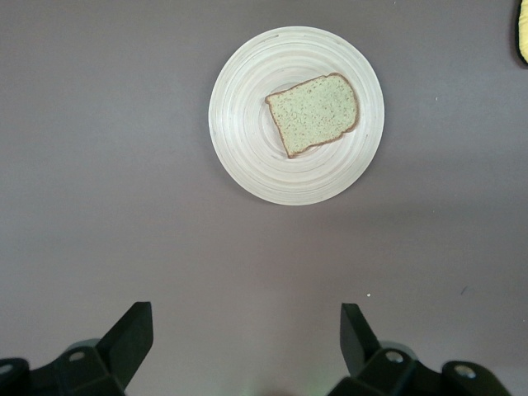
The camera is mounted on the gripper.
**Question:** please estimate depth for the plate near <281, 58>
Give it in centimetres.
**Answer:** I'd say 55.2 cm.

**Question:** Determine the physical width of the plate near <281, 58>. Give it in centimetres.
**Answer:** Probably around 30.4 cm.

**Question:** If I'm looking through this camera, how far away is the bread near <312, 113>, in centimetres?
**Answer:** Its depth is about 55.8 cm.

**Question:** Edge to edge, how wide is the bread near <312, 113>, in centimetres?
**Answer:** 14.3 cm wide.

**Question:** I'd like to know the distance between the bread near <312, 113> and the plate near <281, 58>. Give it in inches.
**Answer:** That's roughly 4.3 in.

